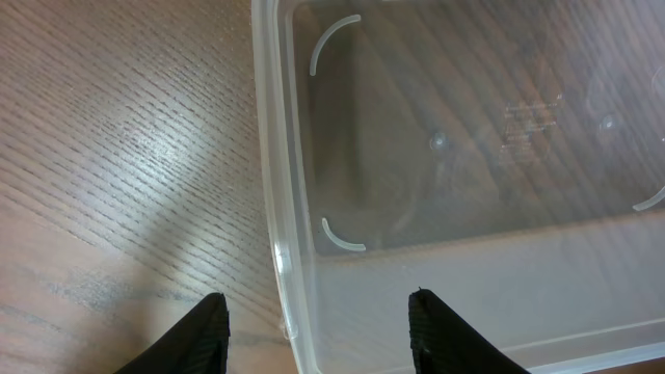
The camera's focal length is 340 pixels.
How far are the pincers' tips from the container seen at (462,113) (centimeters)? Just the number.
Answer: 15.8
